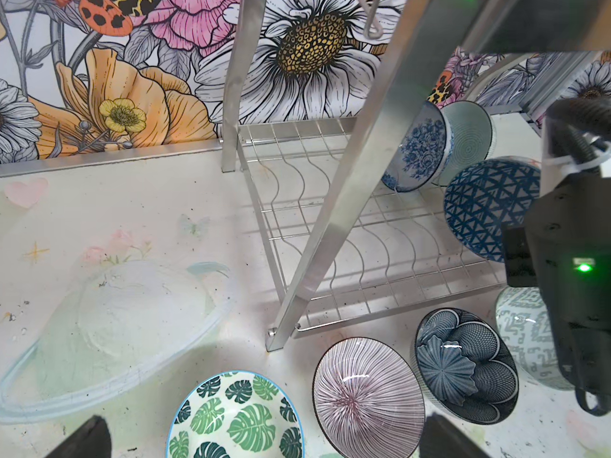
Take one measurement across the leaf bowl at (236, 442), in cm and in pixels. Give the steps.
Actual size ~ 12.1 cm
Edge pixels: (165, 457), (303, 457)
Size in the image = 303 - 165 = 138 px
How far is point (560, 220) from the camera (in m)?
0.175
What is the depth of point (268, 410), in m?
0.326
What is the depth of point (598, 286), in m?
0.165
